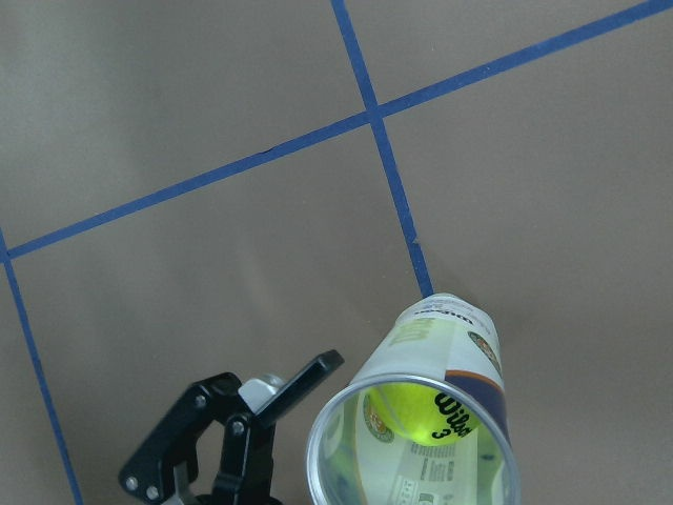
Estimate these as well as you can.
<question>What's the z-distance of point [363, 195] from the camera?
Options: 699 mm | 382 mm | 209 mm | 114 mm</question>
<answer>382 mm</answer>
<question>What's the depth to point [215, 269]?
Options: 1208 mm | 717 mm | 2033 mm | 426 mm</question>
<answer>426 mm</answer>
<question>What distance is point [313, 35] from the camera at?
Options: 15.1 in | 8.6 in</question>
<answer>15.1 in</answer>
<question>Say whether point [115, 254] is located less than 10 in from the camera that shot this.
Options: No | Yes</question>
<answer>No</answer>
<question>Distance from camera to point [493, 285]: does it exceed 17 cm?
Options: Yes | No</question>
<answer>Yes</answer>
